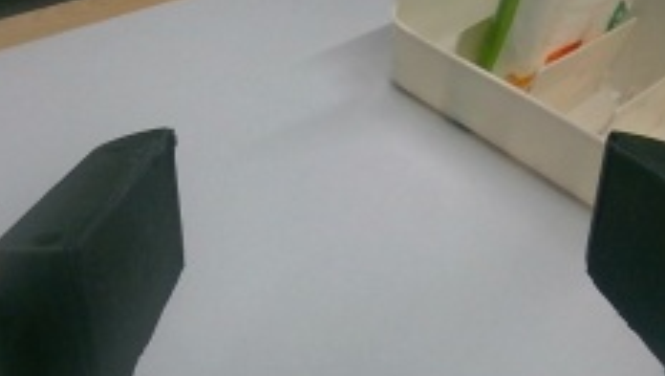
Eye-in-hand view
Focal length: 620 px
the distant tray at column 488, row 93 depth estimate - 37 cm.
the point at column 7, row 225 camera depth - 31 cm.
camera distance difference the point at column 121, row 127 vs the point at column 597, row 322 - 7 cm.
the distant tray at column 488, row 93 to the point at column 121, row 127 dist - 22 cm.
